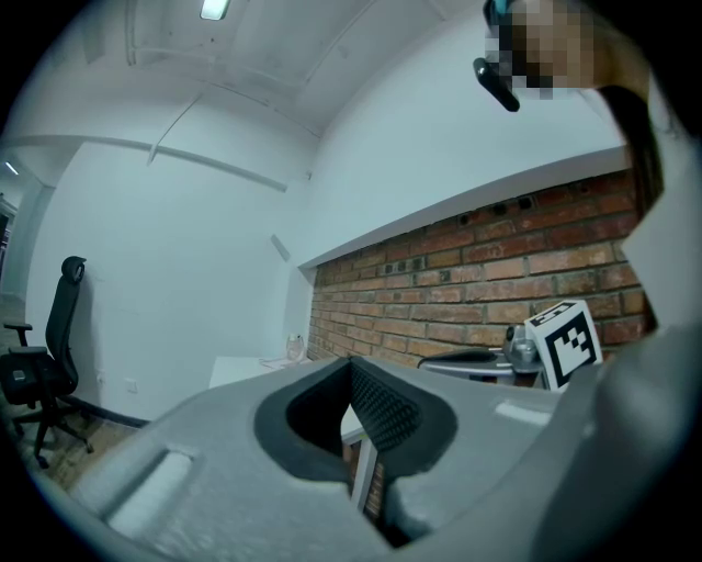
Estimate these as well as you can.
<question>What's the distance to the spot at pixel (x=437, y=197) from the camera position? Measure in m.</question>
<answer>Estimated at 0.399 m.</answer>
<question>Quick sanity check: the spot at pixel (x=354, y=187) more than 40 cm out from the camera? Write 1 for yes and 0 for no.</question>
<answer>1</answer>
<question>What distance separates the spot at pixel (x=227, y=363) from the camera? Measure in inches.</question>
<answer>Roughly 29.2 in from the viewpoint.</answer>
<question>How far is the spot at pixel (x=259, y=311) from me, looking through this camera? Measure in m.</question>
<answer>Maybe 1.143 m.</answer>
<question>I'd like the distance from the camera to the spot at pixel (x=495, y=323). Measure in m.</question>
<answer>I'd say 0.350 m.</answer>
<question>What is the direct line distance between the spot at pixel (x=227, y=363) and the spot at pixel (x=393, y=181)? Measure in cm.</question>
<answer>Somewhere around 120.5 cm.</answer>
